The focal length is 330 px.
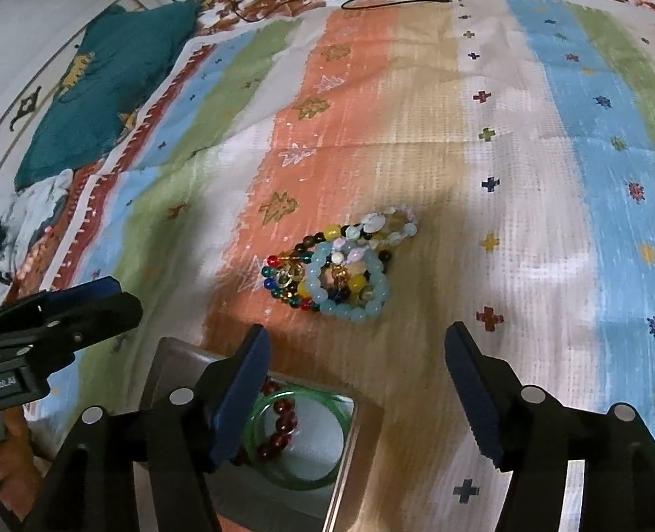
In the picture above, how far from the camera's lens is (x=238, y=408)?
0.085 meters

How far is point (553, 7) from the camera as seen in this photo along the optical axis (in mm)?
333

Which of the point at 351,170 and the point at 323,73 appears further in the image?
the point at 323,73

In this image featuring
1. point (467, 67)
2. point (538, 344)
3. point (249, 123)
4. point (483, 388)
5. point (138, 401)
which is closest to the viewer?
point (483, 388)

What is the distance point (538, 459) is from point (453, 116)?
317mm

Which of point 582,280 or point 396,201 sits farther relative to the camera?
point 396,201

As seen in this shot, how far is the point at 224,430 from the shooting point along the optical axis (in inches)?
2.94

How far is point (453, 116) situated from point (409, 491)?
1.063 ft

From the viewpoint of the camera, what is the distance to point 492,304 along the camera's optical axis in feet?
0.675

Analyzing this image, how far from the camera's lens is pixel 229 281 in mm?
286

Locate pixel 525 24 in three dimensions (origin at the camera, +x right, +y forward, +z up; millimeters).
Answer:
(284, 329, 359)

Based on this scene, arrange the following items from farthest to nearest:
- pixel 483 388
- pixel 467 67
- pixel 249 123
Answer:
1. pixel 249 123
2. pixel 467 67
3. pixel 483 388

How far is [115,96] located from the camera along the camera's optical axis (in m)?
0.530

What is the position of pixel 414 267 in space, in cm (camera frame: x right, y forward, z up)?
(6.3, 23.8, -0.2)

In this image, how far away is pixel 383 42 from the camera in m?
0.391

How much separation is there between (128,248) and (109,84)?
47.8 centimetres

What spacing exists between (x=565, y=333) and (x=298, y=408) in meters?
0.189

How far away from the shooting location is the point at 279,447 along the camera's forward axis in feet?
0.678

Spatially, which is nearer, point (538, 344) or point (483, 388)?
point (483, 388)

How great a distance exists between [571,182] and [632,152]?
9.4 cm

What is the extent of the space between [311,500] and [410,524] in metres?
0.067

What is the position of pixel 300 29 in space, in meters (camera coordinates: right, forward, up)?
(-0.060, 0.491, 0.423)

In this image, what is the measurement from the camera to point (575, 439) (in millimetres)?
56
